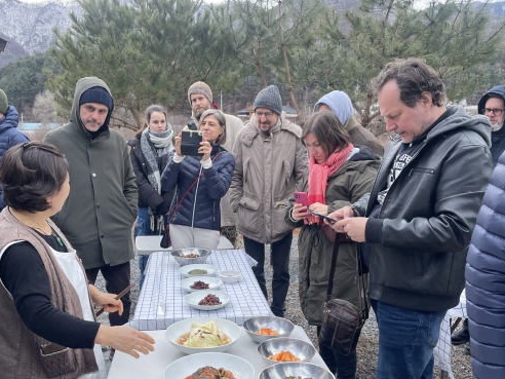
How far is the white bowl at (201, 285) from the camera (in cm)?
248.3
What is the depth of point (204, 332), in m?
1.788
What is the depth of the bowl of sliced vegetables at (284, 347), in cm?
172.9
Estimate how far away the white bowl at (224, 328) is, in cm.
187.9
